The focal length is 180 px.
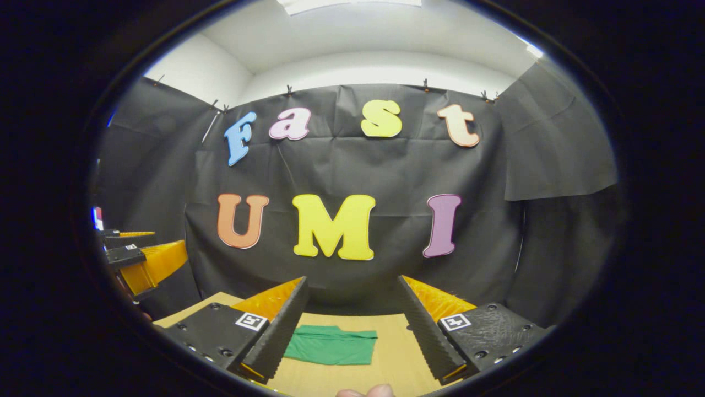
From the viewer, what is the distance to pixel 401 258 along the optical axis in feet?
2.264

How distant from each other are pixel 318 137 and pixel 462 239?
2.813 ft

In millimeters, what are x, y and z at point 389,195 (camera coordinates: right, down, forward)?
(151, -42, 715)

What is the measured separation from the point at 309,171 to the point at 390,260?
0.557 m

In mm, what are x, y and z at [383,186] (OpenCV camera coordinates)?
(127, -86, 724)

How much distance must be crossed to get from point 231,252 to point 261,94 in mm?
1327

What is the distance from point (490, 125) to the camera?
26.45 inches

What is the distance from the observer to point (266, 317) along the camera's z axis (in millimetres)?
73

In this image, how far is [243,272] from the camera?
705mm

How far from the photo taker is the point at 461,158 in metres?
0.691

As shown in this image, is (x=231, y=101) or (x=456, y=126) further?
(x=231, y=101)

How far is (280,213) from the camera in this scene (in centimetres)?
74.8

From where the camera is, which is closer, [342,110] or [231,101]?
[342,110]

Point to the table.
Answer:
(396, 353)

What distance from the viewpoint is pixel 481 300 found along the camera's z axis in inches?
21.21

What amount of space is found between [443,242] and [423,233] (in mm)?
107

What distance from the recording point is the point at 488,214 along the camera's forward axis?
0.628 m

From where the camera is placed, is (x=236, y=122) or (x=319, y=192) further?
(x=236, y=122)
